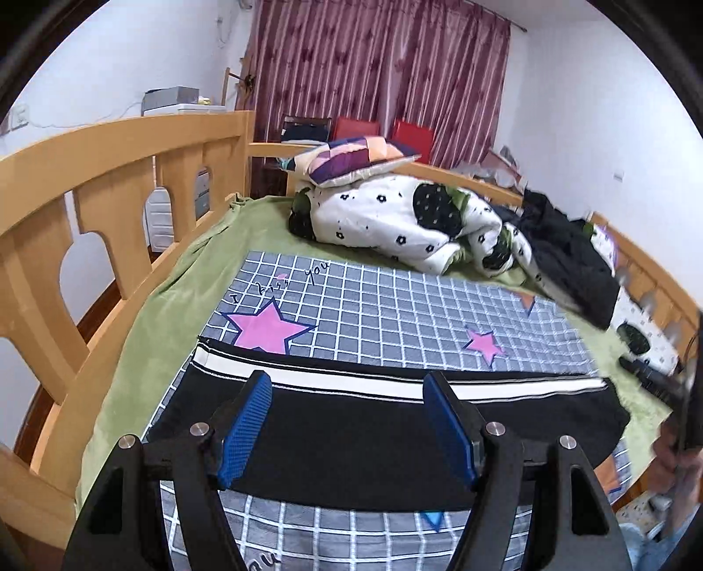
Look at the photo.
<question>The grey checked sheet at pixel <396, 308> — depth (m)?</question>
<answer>Approximately 0.611 m.</answer>
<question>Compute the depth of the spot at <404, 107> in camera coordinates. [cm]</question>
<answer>184.4 cm.</answer>
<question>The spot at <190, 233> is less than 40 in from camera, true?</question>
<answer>Yes</answer>
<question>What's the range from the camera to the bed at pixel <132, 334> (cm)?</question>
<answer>Maybe 38.9 cm.</answer>
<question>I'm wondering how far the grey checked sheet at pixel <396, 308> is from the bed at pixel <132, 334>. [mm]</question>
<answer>approx 562 mm</answer>
